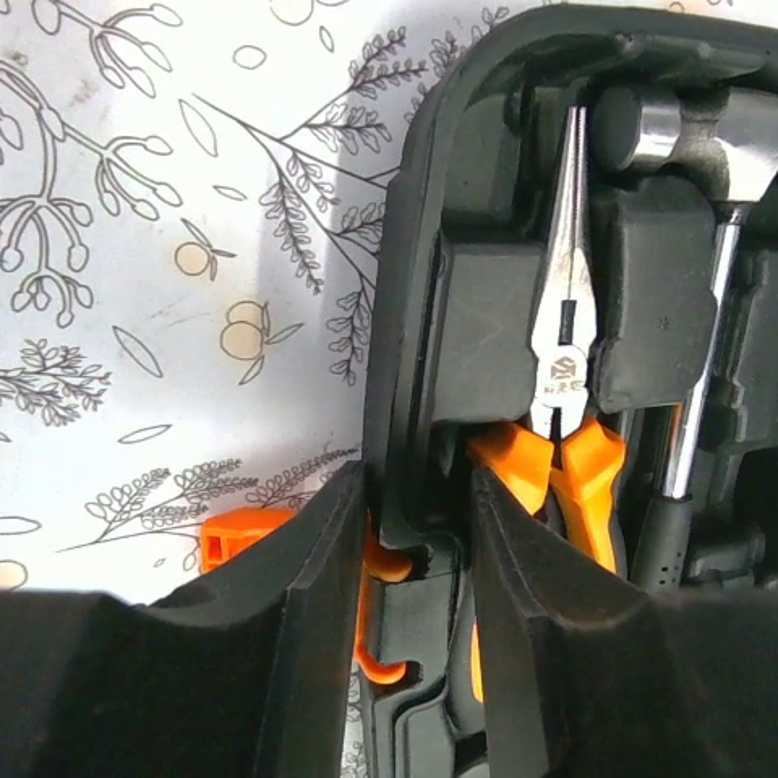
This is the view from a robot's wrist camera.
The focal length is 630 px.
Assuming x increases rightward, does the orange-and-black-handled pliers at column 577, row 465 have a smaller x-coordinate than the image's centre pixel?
no
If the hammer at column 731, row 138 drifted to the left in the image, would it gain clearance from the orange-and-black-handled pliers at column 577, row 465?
no
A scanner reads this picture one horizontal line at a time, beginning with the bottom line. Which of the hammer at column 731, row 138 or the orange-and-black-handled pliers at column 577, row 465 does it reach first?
the orange-and-black-handled pliers
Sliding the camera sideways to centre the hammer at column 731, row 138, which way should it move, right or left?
right
